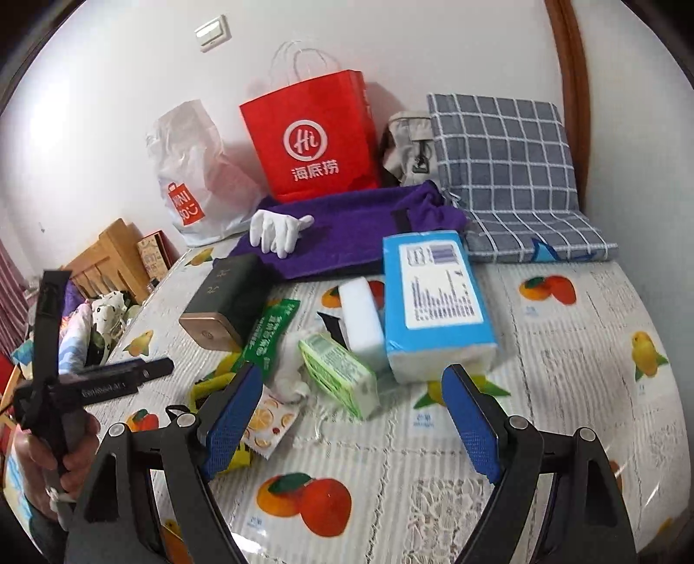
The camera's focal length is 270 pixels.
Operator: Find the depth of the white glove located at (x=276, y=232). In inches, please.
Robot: I'd estimate 16.5 inches.
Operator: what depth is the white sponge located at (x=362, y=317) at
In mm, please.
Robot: Estimated at 231 millimeters.
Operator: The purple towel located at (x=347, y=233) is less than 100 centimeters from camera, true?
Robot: yes
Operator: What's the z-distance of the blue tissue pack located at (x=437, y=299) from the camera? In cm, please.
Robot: Approximately 22.1 centimeters.
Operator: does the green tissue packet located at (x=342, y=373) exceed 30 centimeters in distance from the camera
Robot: no
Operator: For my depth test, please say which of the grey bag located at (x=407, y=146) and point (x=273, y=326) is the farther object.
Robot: It would be the grey bag located at (x=407, y=146).
